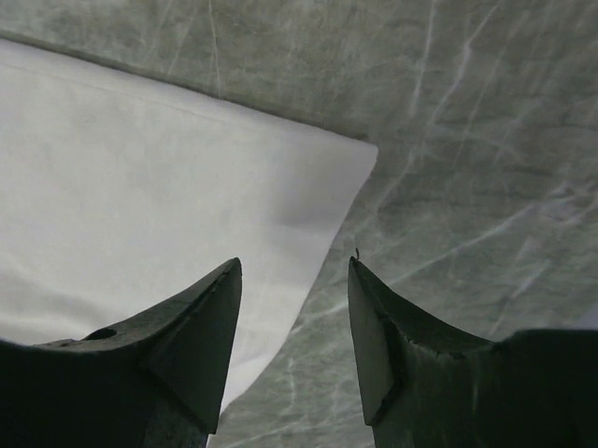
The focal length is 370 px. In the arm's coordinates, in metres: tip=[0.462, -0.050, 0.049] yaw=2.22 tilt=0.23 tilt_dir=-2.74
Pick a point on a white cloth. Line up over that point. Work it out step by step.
White cloth: pixel (140, 182)
Spot straight below the gripper: (291, 221)
Offset right in the picture ≈ -0.064 m
Offset up in the picture ≈ 0.025 m
Picture right, in the arm's axes = (cos(yaw), sin(yaw)) = (cos(2.22), sin(2.22)) = (-0.605, 0.797)
Picture up, in the arm's axes = (-sin(yaw), cos(yaw)) = (-0.797, -0.605)
Move = offset right * picture right + offset up * picture up = -0.064 * (-0.605, 0.797) + 0.025 * (-0.797, -0.605) = (0.019, -0.066) m
Goal = tip + move = (0.462, -0.050) + (0.019, -0.066) = (0.481, -0.116) m
Distance to move = sqrt(0.019^2 + (-0.066)^2) = 0.069 m
Lined up already (within 0.02 m)? 0.069 >= 0.02, so no
